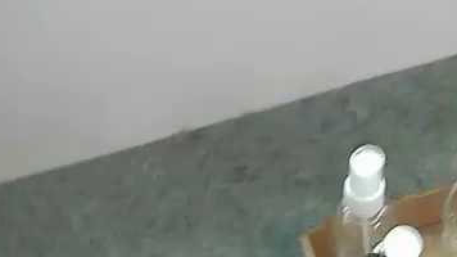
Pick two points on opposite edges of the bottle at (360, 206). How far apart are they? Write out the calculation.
Real size ≈ 2.8 cm
Edges: (339, 206), (387, 206)
Size in the image = 387 - 339 = 48 px
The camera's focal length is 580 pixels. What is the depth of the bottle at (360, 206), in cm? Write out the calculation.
Depth = focal length × real size / size in the image = 580 × 2.8 / 48 = 33.8 cm
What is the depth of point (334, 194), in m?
0.473
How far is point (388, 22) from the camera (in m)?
0.494
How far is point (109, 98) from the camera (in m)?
0.489
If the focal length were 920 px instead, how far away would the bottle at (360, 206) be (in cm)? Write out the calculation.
Depth = focal length × real size / size in the image = 920 × 2.8 / 48 = 53.7 cm
